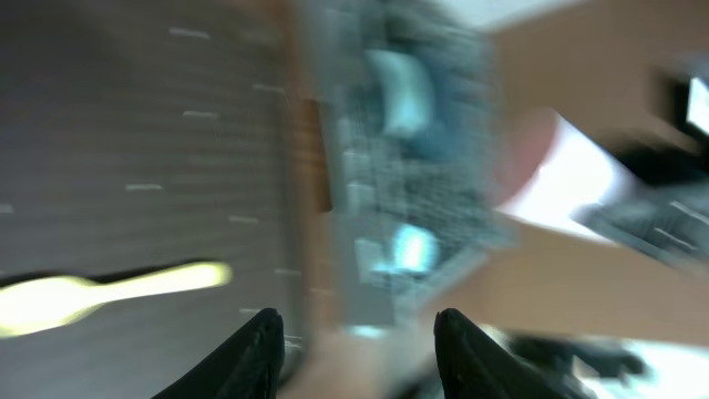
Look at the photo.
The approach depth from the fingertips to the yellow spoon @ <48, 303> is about 11.0 cm.
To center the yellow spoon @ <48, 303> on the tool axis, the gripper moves 20.4 cm to the left and 9.3 cm down.
